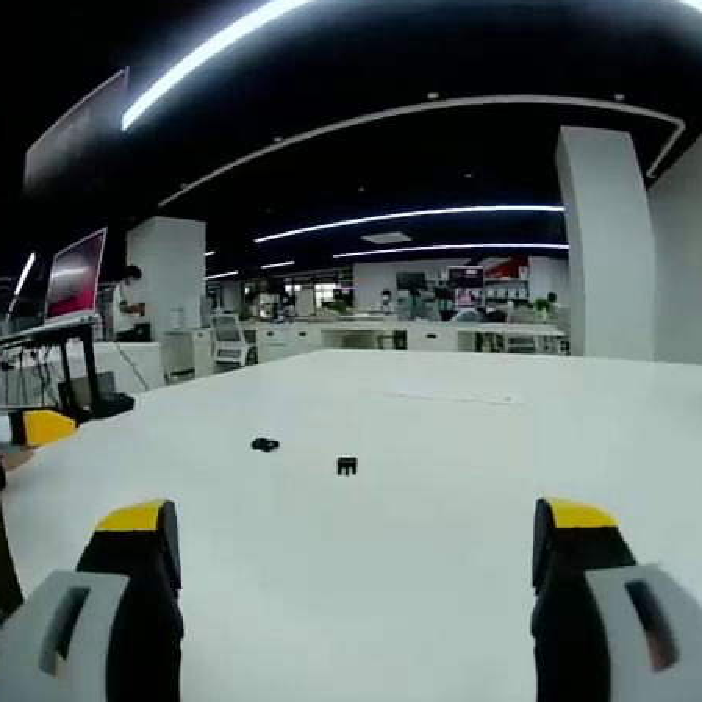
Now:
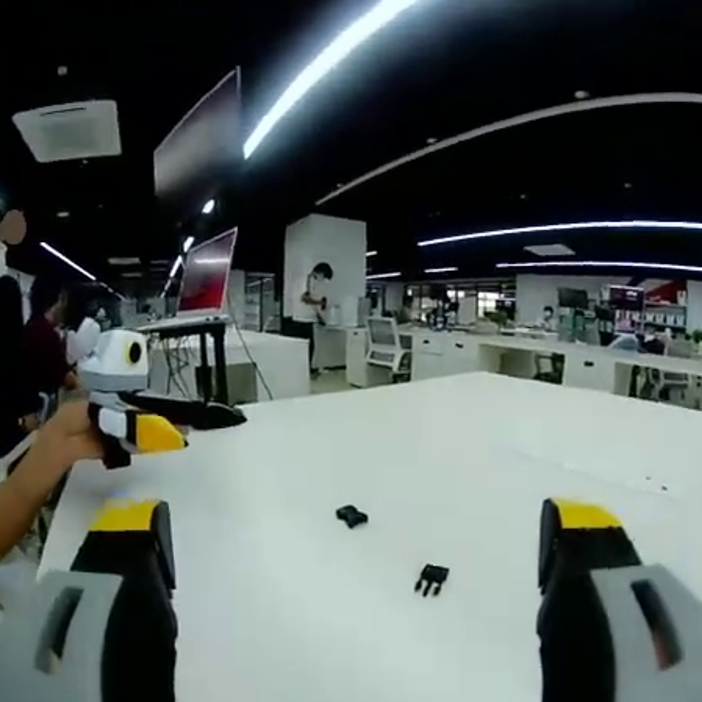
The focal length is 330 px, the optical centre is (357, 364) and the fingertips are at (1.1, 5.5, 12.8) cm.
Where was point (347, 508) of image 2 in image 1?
[260, 440]
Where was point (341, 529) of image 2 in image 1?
[259, 457]
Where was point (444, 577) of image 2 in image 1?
[356, 463]
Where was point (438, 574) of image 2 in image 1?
[351, 462]
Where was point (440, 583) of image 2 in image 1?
[354, 467]
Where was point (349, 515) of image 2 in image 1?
[263, 444]
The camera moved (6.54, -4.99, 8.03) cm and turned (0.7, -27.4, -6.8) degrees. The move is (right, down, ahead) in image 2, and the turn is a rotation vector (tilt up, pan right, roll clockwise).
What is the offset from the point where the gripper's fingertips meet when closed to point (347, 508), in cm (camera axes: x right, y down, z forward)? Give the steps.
In image 1: (260, 440)
Lens distortion: too large to triangulate
Estimated depth ≈ 30.6 cm
Right of the camera ≈ -0.9 cm
Down from the camera ≈ 14.4 cm
Offset = (right, down, depth) − fingertips = (-0.9, 14.4, 30.6) − (1.1, 5.5, 12.8) = (-2.0, 8.9, 17.8) cm
Between the fingers? no
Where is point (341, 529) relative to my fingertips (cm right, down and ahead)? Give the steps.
In image 1: (259, 457)
Lens distortion: too large to triangulate
Estimated depth ≈ 29.3 cm
Right of the camera ≈ -1.5 cm
Down from the camera ≈ 16.1 cm
Offset = (right, down, depth) − fingertips = (-1.5, 16.1, 29.3) − (1.1, 5.5, 12.8) = (-2.6, 10.6, 16.5) cm
Between the fingers? no
